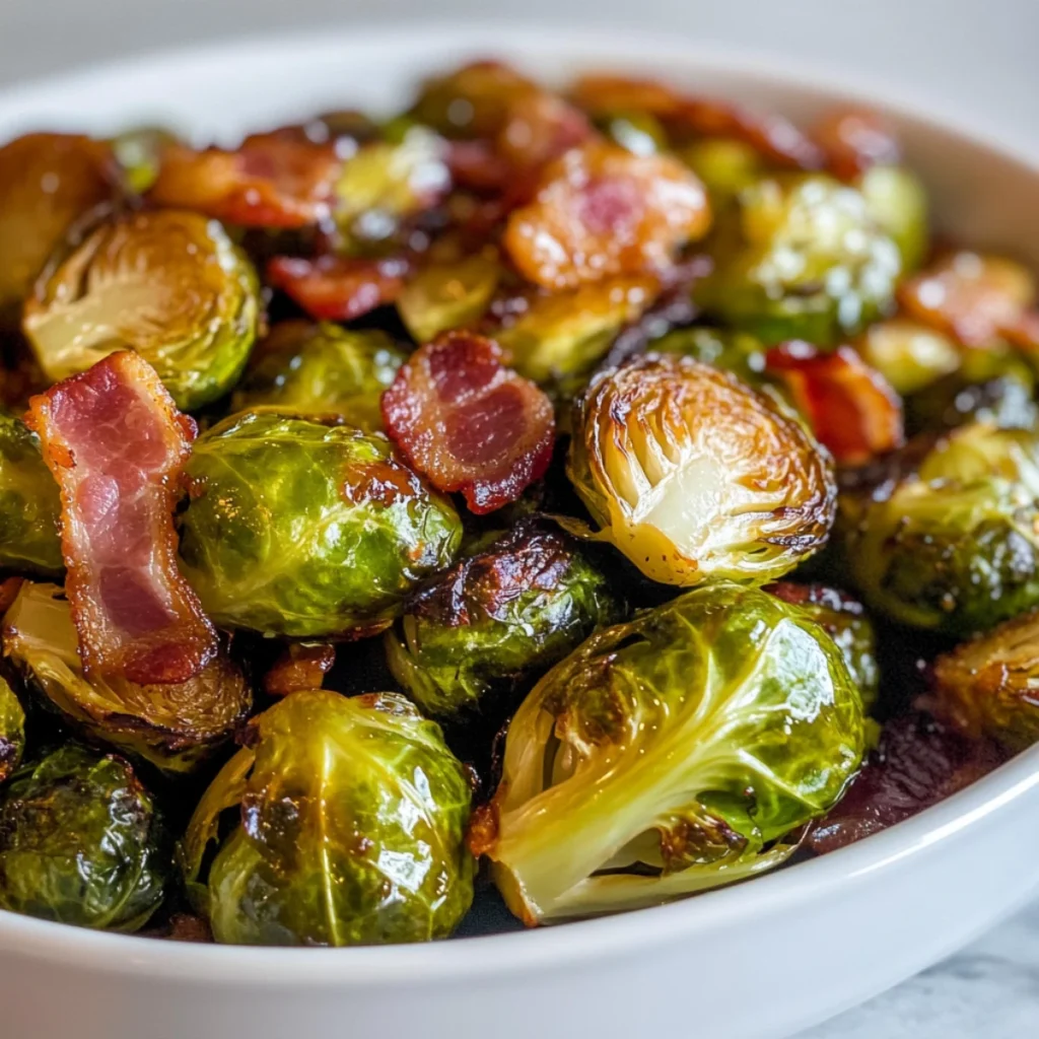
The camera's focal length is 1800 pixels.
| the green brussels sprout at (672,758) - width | 2.9 centimetres |
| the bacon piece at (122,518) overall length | 3.3 centimetres |
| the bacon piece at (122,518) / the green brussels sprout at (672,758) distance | 6.1 centimetres |
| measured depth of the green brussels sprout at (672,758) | 17.9 centimetres |
